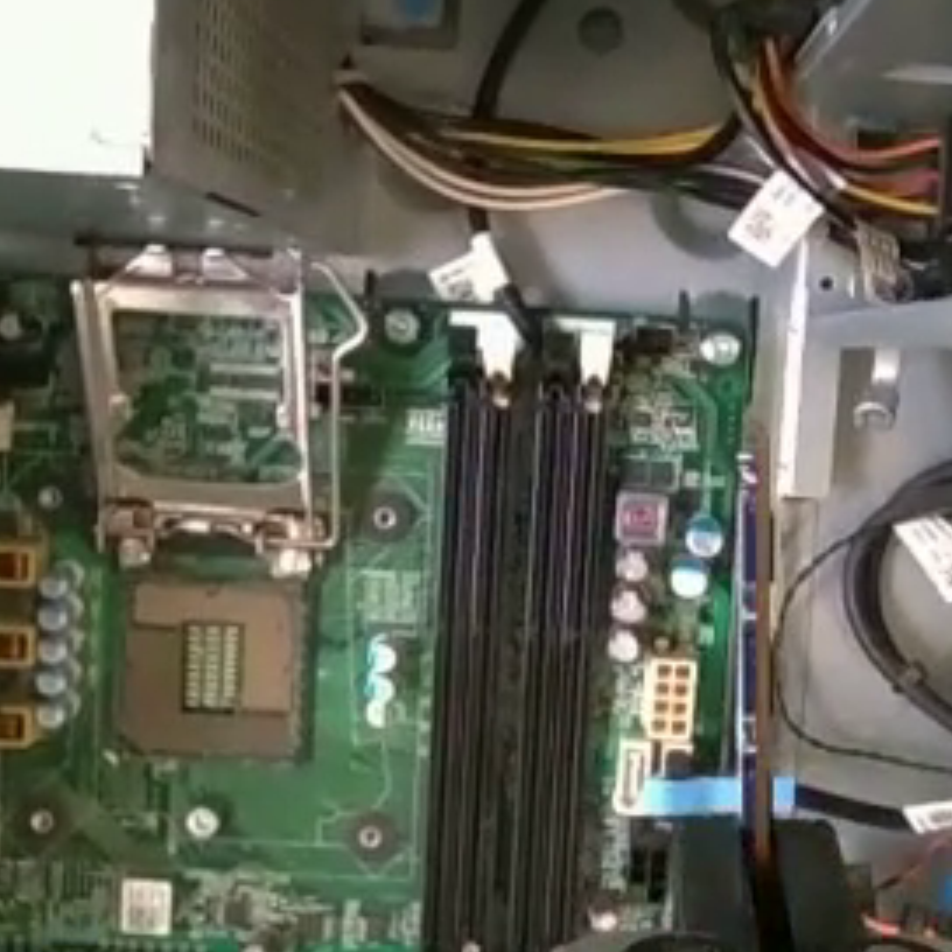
Suppose another picture is butted against this photo's right edge. Is the square processor socket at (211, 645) nearer that shared border than the opposite edge? No
If this photo were rotated 180 degrees, would the square processor socket end up right of centre? Yes
